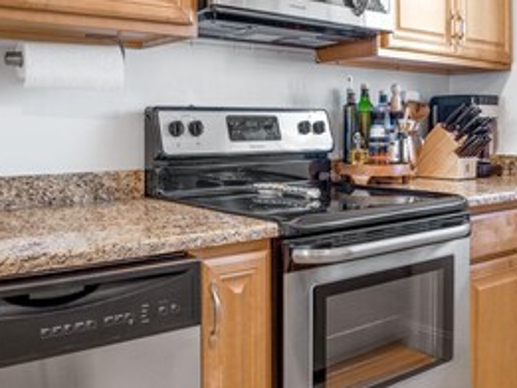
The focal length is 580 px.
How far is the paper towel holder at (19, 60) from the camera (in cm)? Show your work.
Edges: (3, 56), (125, 55)
True size ≈ 33.8 cm
Apparent size = sqrt((125 - 3)^2 + (56 - 55)^2) = 122 px
Depth = focal length * true size / apparent size = 580 * 33.8 / 122 = 160.7 cm
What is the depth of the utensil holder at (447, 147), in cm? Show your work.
Edges: (415, 160), (478, 160)
True size ≈ 25.4 cm
Apparent size = 478 - 415 = 63 px
Depth = focal length * true size / apparent size = 580 * 25.4 / 63 = 233.8 cm
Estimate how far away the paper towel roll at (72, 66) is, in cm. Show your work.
Edges: (6, 62), (125, 66)
True size ≈ 33.1 cm
Apparent size = sqrt((125 - 6)^2 + (66 - 62)^2) = 119 px
Depth = focal length * true size / apparent size = 580 * 33.1 / 119 = 161.3 cm
